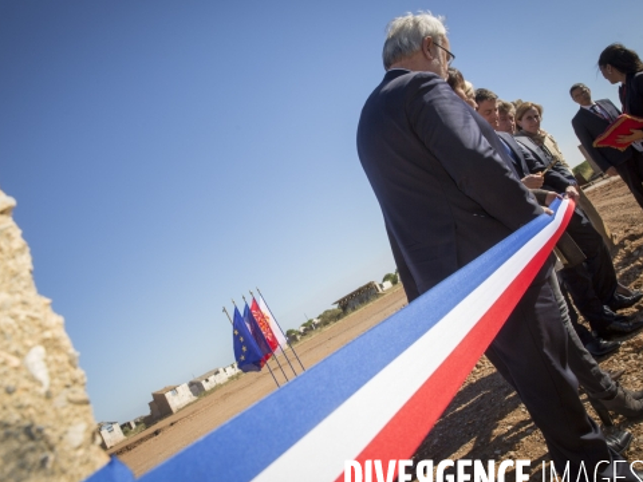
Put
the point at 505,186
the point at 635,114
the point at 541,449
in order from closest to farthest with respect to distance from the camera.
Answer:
the point at 505,186, the point at 541,449, the point at 635,114

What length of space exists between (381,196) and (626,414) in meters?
1.89

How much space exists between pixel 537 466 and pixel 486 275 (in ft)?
5.52

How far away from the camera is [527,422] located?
3.10m

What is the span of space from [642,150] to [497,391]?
3.66m

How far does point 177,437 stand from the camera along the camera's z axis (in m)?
18.5

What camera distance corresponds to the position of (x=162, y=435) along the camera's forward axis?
74.6 ft

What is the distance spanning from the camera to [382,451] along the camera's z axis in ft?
2.96

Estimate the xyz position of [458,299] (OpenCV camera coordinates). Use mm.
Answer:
(430, 183, 1356)

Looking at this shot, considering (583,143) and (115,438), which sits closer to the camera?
(583,143)

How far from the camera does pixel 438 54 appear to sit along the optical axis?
2.32 metres

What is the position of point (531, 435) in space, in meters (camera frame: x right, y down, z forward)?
(1.37, 1.28, 2.88)

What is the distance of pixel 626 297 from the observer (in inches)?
166

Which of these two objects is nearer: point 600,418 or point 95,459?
point 95,459

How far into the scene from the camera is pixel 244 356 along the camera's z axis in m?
13.2

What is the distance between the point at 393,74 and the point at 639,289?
3928 millimetres

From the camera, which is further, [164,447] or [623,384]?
[164,447]

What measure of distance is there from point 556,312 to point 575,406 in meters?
0.38

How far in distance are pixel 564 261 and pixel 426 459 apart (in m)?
1.93

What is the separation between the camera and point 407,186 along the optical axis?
198 centimetres

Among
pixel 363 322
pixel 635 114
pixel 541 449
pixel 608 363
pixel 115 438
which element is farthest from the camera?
pixel 115 438

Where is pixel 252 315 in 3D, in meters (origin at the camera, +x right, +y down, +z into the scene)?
(-2.34, 2.48, 13.84)

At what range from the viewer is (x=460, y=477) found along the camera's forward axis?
2.56 m
